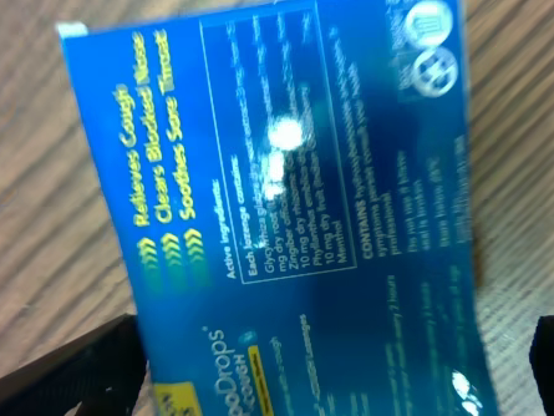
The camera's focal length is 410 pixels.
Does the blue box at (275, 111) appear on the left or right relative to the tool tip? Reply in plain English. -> Measured against the claw, the blue box at (275, 111) lies left.
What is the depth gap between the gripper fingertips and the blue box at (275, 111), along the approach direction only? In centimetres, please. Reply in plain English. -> The axial distance from the jaws to the blue box at (275, 111) is 0.8 cm.
